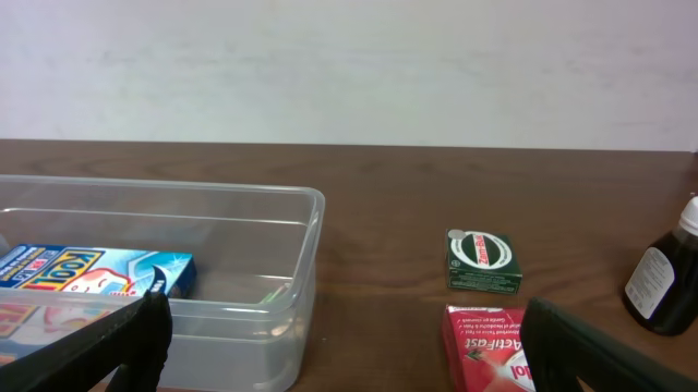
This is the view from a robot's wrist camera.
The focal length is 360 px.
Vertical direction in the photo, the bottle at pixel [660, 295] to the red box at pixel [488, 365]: down.
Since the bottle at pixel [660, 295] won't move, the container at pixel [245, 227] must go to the right in the image to meet it.
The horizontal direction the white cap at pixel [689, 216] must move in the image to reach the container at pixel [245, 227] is left.
